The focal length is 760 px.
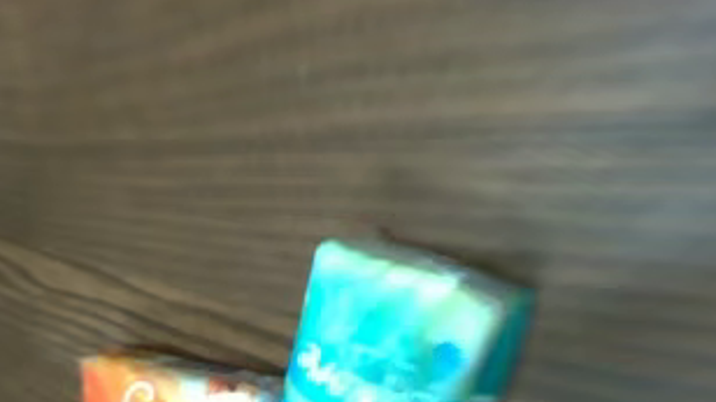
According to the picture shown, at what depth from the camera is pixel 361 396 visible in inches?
7.36

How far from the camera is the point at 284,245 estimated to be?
0.23m

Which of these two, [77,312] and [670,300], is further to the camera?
[77,312]

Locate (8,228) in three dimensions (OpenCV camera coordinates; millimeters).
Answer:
(-142, 11, 297)

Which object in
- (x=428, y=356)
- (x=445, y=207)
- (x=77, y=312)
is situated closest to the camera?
(x=428, y=356)

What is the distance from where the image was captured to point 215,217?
247 millimetres

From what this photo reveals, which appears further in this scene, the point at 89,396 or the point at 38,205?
the point at 38,205

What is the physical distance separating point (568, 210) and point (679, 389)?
0.165 ft

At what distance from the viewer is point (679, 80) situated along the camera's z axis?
0.18 metres

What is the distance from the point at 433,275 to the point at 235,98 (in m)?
0.10

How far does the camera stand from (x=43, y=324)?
0.943 ft

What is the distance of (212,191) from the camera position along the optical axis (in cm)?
24.7

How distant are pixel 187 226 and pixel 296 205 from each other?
44mm

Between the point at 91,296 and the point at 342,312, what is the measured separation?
0.418 ft

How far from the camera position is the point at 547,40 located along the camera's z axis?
0.20 meters

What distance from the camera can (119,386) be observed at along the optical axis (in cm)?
23.0

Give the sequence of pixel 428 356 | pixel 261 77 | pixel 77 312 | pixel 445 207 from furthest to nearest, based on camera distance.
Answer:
1. pixel 77 312
2. pixel 261 77
3. pixel 445 207
4. pixel 428 356

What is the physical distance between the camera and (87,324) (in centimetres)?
27.5

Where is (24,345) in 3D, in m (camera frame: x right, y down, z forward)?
(-0.135, 0.058, 0.293)

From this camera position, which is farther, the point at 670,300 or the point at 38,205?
the point at 38,205

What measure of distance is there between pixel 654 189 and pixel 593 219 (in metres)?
0.02

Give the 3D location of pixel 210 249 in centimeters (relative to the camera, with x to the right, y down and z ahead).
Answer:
(-4.9, 1.6, 24.8)

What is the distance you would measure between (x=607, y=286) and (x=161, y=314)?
5.85 inches
